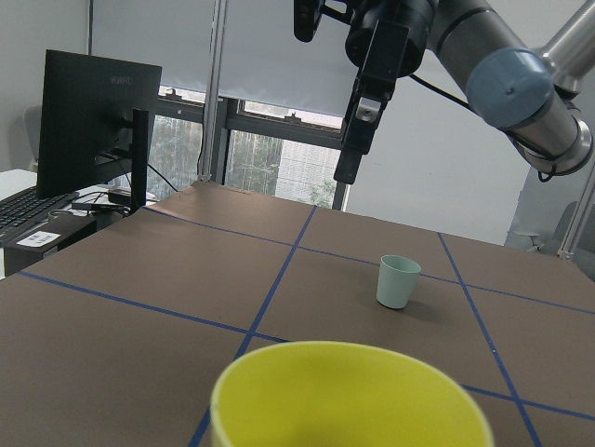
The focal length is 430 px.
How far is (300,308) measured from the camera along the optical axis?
0.756 m

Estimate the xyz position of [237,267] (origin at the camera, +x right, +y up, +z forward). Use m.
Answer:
(-0.120, -0.085, 0.865)

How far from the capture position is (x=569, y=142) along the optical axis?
521 millimetres

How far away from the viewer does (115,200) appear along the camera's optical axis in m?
1.258

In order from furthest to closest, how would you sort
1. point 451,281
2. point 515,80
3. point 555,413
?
1. point 451,281
2. point 555,413
3. point 515,80

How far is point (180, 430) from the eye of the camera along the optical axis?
0.463 meters

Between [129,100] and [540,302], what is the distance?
1.137 metres

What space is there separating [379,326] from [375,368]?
0.626 meters

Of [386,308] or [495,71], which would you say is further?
[386,308]

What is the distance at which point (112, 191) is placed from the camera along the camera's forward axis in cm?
128.9

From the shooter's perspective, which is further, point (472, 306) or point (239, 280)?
point (472, 306)

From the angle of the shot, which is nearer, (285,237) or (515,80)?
(515,80)

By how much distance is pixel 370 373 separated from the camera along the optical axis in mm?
147

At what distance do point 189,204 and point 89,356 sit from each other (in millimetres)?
667

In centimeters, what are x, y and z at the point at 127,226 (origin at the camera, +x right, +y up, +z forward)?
(-37.5, -0.3, 95.4)

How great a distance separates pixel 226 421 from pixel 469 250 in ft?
4.035

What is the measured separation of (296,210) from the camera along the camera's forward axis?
1.298 metres

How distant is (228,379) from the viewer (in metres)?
0.129

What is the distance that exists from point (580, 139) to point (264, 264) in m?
0.587

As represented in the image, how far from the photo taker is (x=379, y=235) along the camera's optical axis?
122.4 cm

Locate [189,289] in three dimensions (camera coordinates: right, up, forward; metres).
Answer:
(-0.188, -0.111, 0.751)

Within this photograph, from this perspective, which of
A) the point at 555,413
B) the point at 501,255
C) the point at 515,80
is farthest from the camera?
the point at 501,255

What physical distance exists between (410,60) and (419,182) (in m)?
2.104
